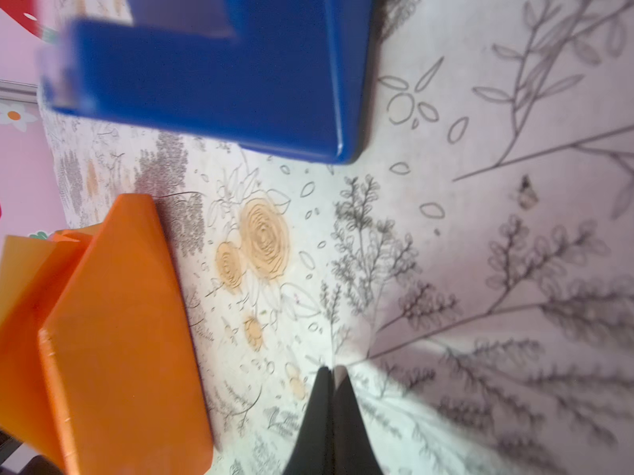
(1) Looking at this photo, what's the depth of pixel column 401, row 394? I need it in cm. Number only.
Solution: 9.4
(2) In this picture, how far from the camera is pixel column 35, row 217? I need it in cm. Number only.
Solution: 64.7
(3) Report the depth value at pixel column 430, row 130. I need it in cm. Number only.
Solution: 7.1
